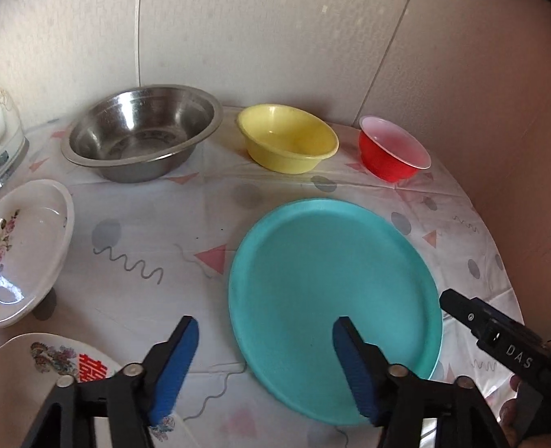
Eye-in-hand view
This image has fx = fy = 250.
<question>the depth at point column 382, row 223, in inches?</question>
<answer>10.0 inches, roughly.</answer>
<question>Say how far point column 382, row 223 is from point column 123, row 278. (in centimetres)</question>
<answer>My estimate is 25.2 centimetres.</answer>
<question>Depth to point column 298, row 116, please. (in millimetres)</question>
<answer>Its depth is about 305 millimetres.</answer>
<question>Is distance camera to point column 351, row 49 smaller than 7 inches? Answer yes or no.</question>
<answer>no</answer>
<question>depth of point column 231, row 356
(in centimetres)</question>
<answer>14.8 centimetres or so.</answer>
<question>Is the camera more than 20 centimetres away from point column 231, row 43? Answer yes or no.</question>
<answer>yes</answer>
